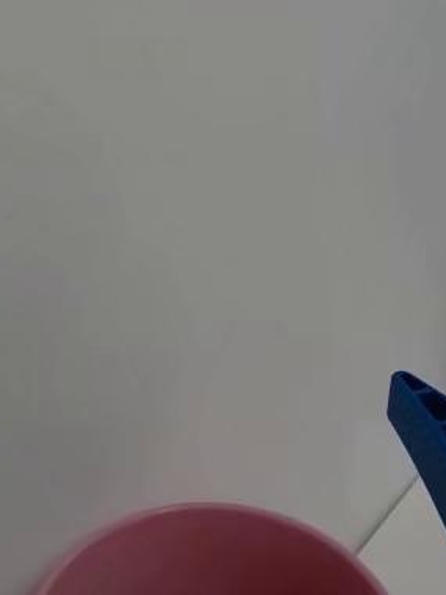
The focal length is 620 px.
[request] What distance is the spot at pixel column 299, row 143 from the camera at?
A) 0.682 m B) 0.434 m
[reply] B
[request] What distance is the spot at pixel column 396, row 124 from the camera at?
A) 0.544 m B) 0.341 m
[reply] A
[request] What distance is the spot at pixel column 60, row 55 from the camera at?
A) 0.494 m B) 0.145 m C) 0.268 m D) 0.079 m
[reply] C
[request] What distance is the spot at pixel column 13, row 118 from the camera at?
A) 0.125 m B) 0.255 m
[reply] B
[request] What distance is the spot at pixel column 260, row 74 from the camera at?
A) 0.385 m B) 0.080 m C) 0.176 m
[reply] A
[request] What distance is the spot at pixel column 276, row 400 from the camera at?
A) 0.307 m B) 0.468 m
[reply] B
